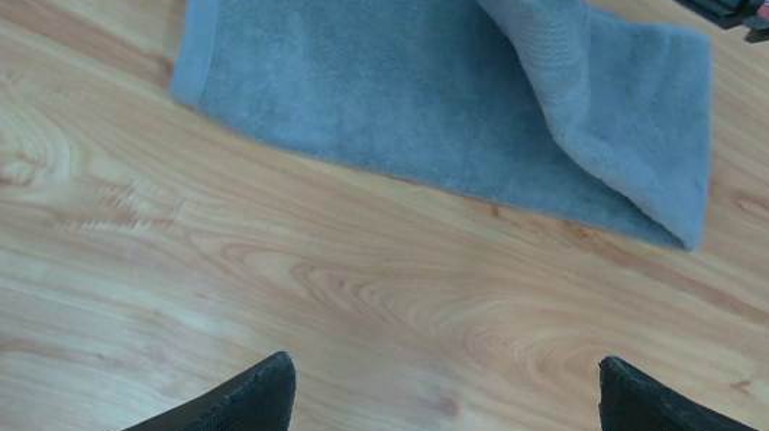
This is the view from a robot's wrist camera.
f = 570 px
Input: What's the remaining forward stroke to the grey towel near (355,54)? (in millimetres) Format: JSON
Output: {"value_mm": 277}
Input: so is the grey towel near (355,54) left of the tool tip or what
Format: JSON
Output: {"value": true}
